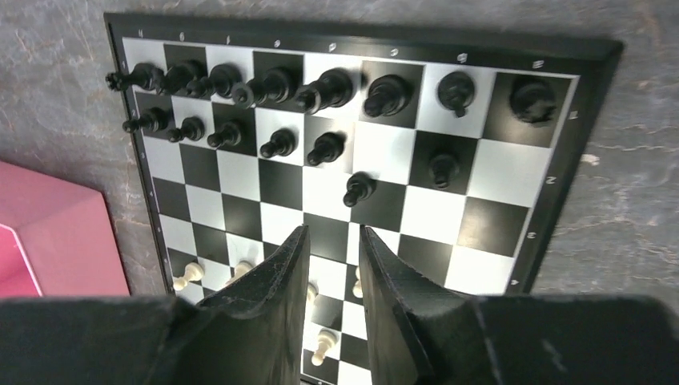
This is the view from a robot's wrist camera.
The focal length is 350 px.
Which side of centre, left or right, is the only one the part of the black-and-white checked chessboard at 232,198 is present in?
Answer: left
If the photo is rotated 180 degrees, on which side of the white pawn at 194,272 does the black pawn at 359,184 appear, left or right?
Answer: left
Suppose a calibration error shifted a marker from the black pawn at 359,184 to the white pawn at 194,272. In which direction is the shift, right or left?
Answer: left
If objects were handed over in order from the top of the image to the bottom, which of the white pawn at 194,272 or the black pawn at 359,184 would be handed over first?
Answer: the black pawn
